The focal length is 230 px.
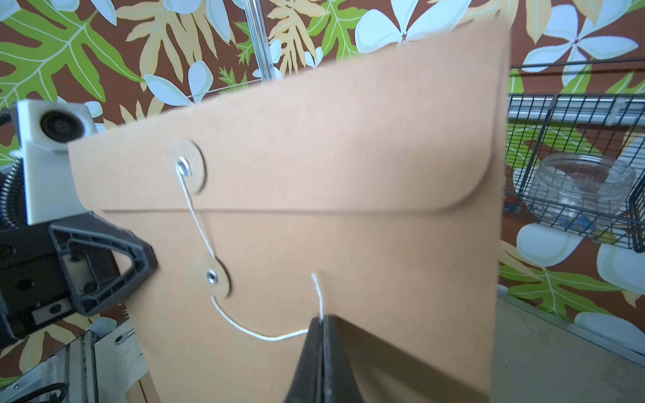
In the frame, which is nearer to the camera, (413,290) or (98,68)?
(413,290)

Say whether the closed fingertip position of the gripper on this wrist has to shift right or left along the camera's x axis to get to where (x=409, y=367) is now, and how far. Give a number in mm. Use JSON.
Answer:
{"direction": "right", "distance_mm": 30}

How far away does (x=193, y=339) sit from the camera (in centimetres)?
14.7

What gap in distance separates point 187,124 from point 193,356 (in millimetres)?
143

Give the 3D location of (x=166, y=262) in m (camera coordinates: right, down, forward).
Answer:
(-0.093, 0.034, 0.136)

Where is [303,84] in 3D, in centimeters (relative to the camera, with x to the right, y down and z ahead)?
(-0.5, -3.4, 7.0)

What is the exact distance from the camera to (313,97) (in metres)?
0.07

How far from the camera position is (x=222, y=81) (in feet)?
2.23

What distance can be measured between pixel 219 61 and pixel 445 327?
794mm

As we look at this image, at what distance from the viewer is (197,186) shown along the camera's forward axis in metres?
0.10

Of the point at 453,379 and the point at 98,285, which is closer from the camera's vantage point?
the point at 453,379

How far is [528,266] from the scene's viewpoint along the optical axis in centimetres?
47.6

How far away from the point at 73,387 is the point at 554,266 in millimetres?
1037

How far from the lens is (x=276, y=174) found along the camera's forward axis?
0.274 feet

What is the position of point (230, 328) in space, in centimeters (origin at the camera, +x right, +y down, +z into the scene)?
(-5.0, 6.5, 12.4)

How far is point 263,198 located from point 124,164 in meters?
0.10

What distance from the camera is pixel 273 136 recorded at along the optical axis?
3.13 inches

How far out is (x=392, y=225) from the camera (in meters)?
0.07

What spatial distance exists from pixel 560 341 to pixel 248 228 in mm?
632

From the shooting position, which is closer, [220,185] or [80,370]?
[220,185]

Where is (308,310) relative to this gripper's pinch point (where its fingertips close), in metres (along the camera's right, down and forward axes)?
(-0.006, -0.008, 0.000)

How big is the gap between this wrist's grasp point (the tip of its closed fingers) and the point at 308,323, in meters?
0.006

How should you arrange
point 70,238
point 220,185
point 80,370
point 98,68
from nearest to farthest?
point 220,185 → point 70,238 → point 98,68 → point 80,370

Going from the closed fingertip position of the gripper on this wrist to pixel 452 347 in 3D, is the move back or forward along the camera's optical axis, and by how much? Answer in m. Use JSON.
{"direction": "back", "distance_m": 0.024}

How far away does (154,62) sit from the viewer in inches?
21.85

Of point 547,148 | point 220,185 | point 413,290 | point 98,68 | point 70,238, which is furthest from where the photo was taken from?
point 98,68
